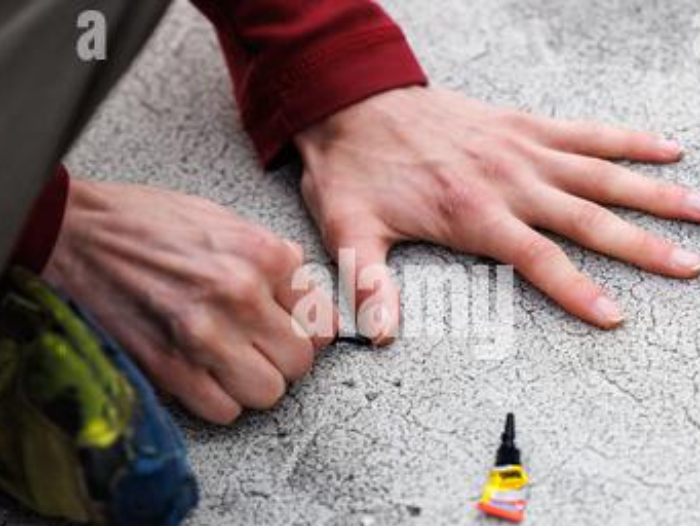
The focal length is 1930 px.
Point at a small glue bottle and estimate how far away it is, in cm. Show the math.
Location: (506, 479)
Edge pixels: (503, 518), (512, 414)
Size in pixels = √((512 − 503)² + (518 − 414)²) = 104 px
Real size ≈ 4.6 cm
Distance from the camera = focal length × real size / size in pixels = 1930 × 4.6 / 104 = 85.4 cm
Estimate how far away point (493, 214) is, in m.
0.918
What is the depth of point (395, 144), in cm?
94.3
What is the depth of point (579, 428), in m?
0.869
